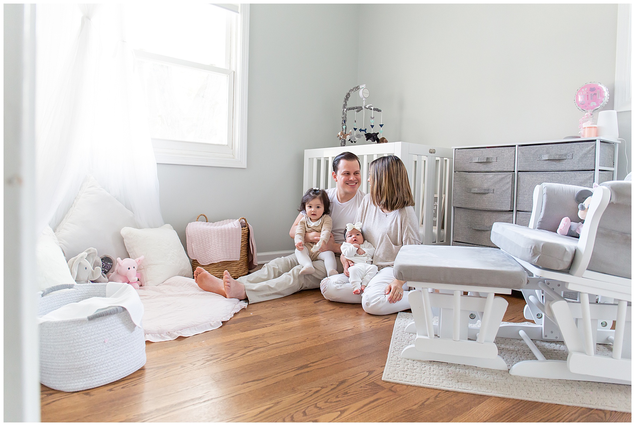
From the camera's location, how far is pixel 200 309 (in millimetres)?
1732

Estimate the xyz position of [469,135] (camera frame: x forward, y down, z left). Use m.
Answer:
(2.73, -0.56, -1.08)

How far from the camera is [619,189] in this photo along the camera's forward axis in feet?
3.47

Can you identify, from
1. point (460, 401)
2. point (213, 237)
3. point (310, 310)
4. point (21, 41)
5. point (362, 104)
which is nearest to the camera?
point (21, 41)

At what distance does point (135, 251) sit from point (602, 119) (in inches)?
99.7

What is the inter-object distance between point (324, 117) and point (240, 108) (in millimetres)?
802

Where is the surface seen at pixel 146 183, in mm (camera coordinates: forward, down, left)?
(2178, -171, 973)

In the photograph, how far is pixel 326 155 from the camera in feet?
9.04

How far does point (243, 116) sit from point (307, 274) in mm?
1288

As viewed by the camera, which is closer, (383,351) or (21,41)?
(21,41)

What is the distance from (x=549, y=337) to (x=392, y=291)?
0.60 meters

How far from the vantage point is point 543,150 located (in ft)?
6.71

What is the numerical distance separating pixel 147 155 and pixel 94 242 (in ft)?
1.79

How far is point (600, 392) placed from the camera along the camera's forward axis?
1094mm

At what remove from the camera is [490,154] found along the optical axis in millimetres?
2254

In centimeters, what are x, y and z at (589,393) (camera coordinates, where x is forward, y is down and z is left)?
(109, 51, -77)

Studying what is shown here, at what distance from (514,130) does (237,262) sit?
1979 millimetres

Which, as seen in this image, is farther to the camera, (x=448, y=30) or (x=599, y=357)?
(x=448, y=30)

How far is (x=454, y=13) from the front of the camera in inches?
110

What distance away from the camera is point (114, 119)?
6.61 ft

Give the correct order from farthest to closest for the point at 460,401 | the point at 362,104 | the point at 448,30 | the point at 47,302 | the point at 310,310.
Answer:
the point at 362,104
the point at 448,30
the point at 310,310
the point at 47,302
the point at 460,401

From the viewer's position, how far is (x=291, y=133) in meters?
3.06

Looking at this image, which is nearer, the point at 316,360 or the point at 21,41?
the point at 21,41
